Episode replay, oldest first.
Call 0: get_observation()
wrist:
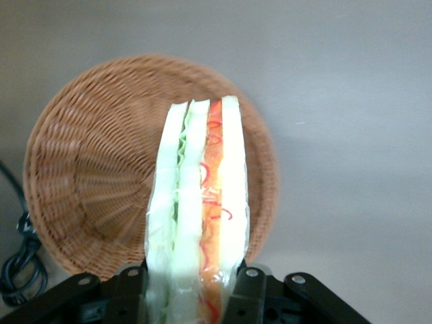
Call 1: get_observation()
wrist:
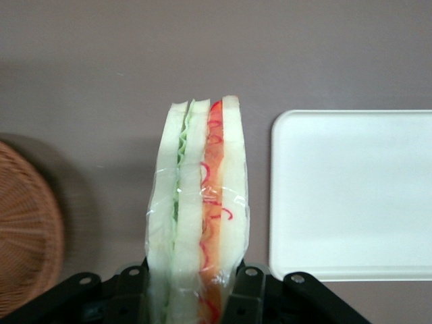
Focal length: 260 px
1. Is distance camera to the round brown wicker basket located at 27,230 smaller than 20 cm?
No
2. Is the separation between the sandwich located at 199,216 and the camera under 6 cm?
No
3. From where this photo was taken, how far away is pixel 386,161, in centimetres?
39.7
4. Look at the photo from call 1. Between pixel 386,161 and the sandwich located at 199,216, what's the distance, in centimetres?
38.2
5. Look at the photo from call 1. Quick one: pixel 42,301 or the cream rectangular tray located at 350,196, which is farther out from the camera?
cream rectangular tray located at 350,196
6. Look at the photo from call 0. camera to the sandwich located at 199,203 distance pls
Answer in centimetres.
12.6
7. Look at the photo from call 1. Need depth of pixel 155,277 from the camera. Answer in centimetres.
11.5
